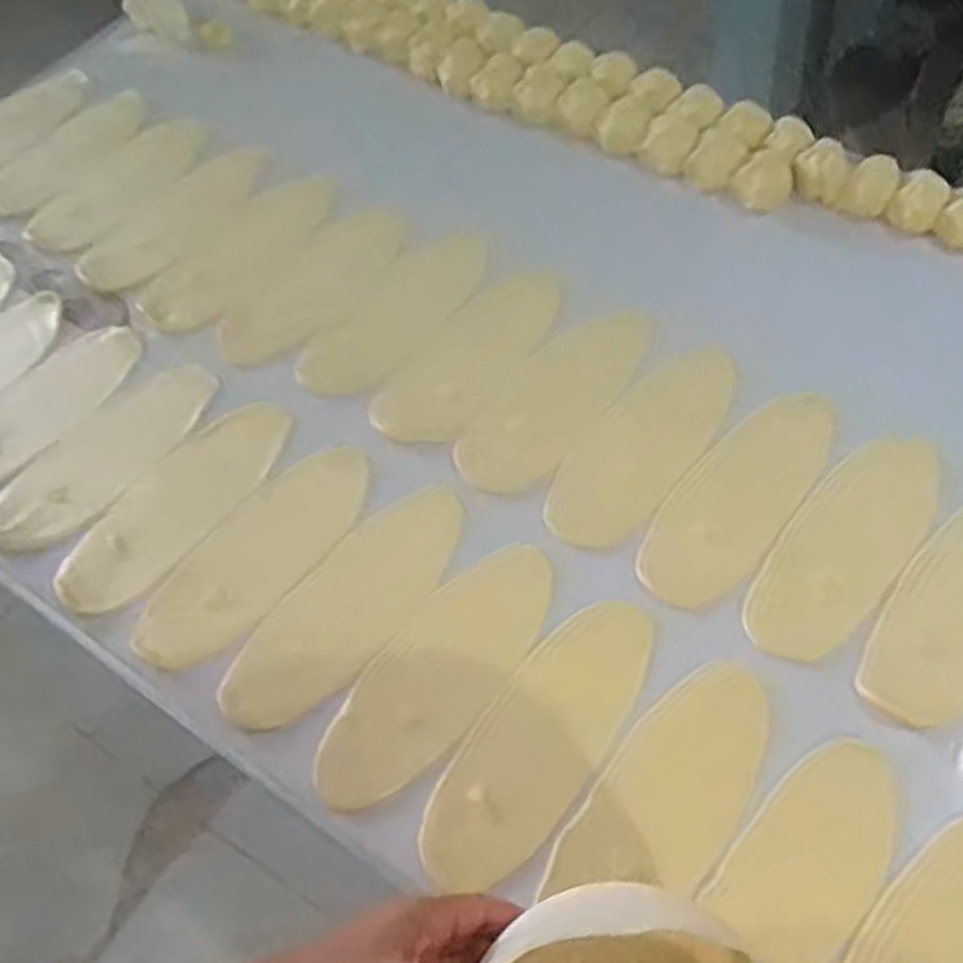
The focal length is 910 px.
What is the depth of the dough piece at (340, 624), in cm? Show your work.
Opposite edges: (458, 498), (233, 725)
Actual span ≈ 24.3 cm
Apparent span = √((458 - 233)² + (725 - 498)²) = 320 px
Distance from the camera = focal length × actual span / apparent span = 910 × 24.3 / 320 = 69.1 cm
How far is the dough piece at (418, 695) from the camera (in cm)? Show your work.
Opposite edges: (547, 559), (322, 801)
Actual span ≈ 23.9 cm
Apparent span = √((547 - 322)² + (801 - 559)²) = 330 px
Distance from the camera = focal length × actual span / apparent span = 910 × 23.9 / 330 = 65.9 cm
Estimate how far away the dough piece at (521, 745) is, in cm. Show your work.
Opposite edges: (634, 608), (437, 886)
Actual span ≈ 23.7 cm
Apparent span = √((634 - 437)² + (886 - 608)²) = 341 px
Distance from the camera = focal length × actual span / apparent span = 910 × 23.7 / 341 = 63.2 cm
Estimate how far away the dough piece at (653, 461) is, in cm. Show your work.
Opposite edges: (721, 350), (565, 542)
Actual span ≈ 20.4 cm
Apparent span = √((721 - 565)² + (542 - 350)²) = 247 px
Distance from the camera = focal length × actual span / apparent span = 910 × 20.4 / 247 = 75.2 cm
